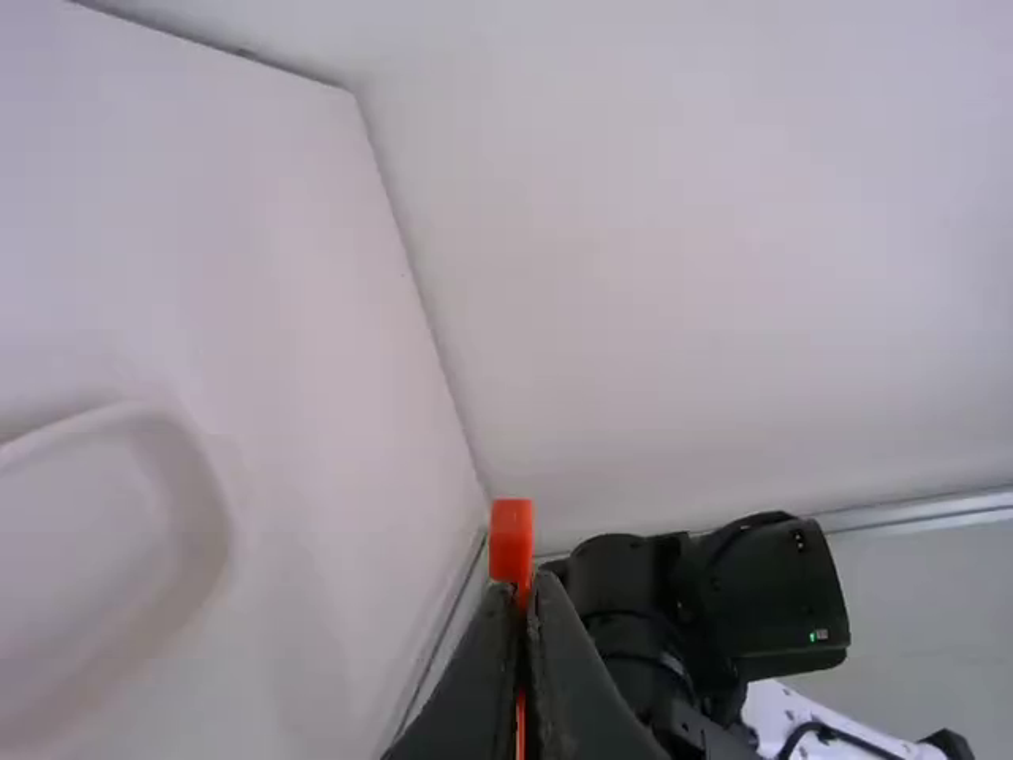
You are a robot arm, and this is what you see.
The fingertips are 32.4 centimetres off the table.
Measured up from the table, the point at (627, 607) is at 30.9 centimetres.
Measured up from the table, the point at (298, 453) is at 0.0 centimetres.
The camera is 35.5 centimetres above the table.
